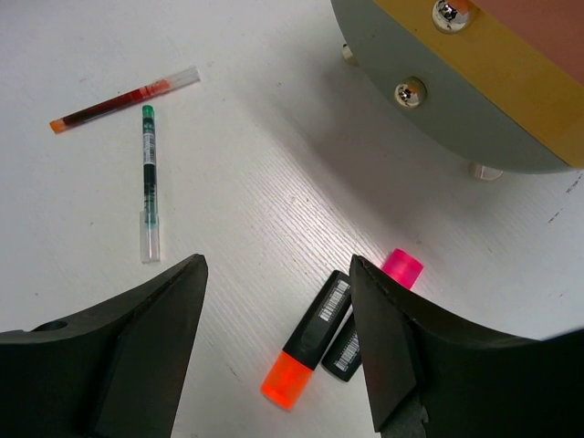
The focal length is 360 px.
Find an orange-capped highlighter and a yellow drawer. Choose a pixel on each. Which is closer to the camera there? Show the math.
Orange-capped highlighter: pixel (303, 351), depth ~ 25.7 cm
Yellow drawer: pixel (530, 88), depth ~ 18.6 cm
Comparison: 18.6 < 25.7
Answer: yellow drawer
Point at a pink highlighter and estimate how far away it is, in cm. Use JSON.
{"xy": [341, 359], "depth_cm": 25.9}
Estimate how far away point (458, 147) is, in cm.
25.6
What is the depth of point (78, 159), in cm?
31.7
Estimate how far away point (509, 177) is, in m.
0.300
